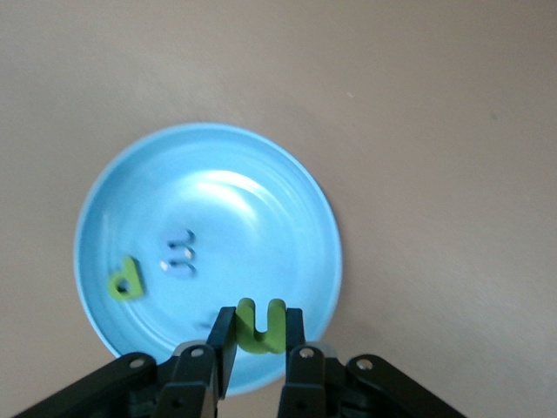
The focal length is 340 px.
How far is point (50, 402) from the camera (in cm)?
9.1
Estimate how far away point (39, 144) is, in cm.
28.3
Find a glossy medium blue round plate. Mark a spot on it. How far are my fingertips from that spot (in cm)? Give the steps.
Where the fingertips would meet: pixel (260, 340), depth: about 16.4 cm
Glossy medium blue round plate: pixel (204, 215), depth: about 26.8 cm
Ahead = object depth - fingertip depth = 26.8 - 16.4 = 10.4 cm
Right of the fingertips: about -5.1 cm
Down from the fingertips: about -6.0 cm
Straight-line distance = sqrt(ahead^2 + right^2 + down^2) = sqrt(10.4^2 + (-5.1)^2 + (-6.0)^2) = 13.0 cm
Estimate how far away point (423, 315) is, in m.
0.262
